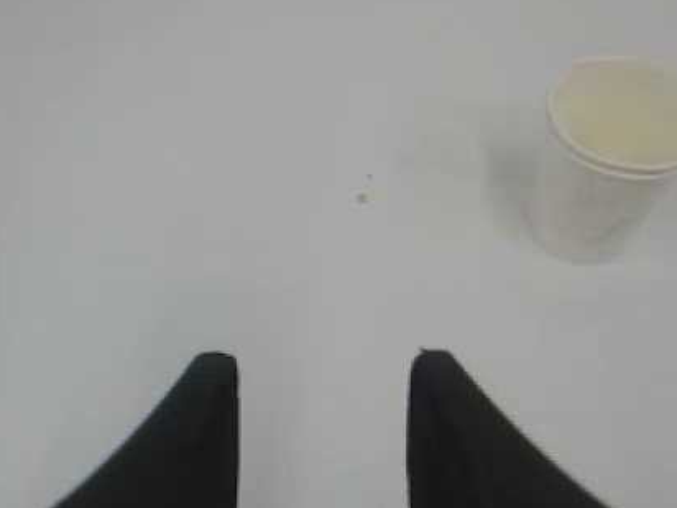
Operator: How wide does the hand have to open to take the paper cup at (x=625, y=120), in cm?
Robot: 6.2 centimetres
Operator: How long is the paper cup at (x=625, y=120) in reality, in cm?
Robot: Around 10.2 centimetres long.
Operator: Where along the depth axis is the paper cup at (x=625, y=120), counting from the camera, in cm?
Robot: About 41.6 centimetres from the camera.
